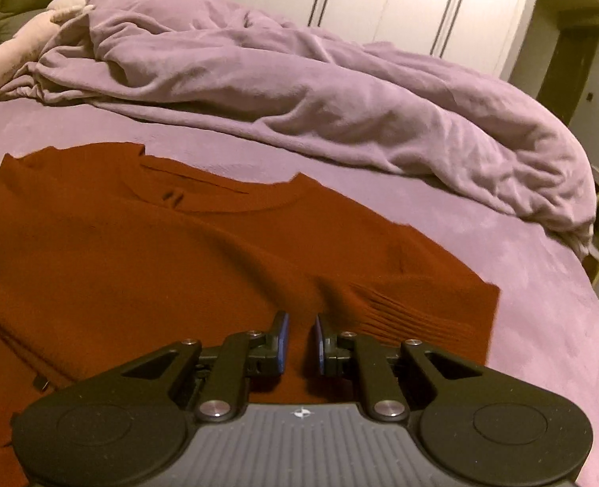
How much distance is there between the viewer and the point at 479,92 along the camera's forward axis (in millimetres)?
389

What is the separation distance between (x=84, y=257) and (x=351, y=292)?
167 mm

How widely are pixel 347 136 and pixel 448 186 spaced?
0.157m

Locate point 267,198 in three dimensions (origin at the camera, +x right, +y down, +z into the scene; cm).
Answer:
(-2.6, -3.7, 24.3)

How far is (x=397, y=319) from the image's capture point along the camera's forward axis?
15.2cm

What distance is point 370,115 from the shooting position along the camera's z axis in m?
0.354

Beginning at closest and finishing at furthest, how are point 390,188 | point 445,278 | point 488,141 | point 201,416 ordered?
1. point 201,416
2. point 445,278
3. point 390,188
4. point 488,141

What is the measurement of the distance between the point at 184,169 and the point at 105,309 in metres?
0.162

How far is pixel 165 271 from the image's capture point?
0.163 m

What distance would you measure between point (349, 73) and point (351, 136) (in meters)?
0.103

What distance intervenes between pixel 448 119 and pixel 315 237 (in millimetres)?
305

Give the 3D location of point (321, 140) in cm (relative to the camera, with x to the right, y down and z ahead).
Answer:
(2.8, -13.3, 36.7)

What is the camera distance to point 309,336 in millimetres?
143

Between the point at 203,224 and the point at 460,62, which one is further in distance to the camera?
the point at 460,62

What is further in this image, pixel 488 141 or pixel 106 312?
pixel 488 141

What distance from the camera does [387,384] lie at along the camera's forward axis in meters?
0.064

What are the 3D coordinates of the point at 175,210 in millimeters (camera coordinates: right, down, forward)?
(-92, -25, 207)

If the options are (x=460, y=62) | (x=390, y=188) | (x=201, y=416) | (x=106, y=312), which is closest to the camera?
(x=201, y=416)

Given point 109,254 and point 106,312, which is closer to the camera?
point 106,312

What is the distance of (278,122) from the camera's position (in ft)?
1.182

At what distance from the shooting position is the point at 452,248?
0.878 feet

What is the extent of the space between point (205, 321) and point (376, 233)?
0.497ft

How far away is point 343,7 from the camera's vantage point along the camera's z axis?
4.737 feet
